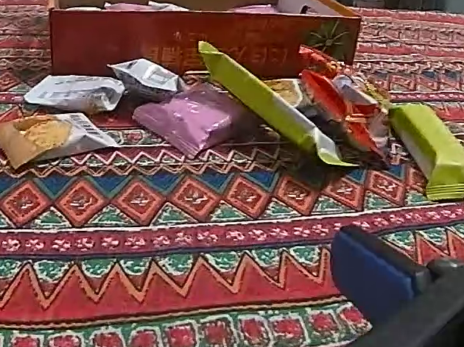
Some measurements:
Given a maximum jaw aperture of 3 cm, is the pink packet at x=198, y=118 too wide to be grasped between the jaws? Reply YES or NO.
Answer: YES
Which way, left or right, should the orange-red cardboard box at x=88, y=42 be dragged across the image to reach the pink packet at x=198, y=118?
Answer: Right
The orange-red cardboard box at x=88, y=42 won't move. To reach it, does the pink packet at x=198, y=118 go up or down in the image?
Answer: Up
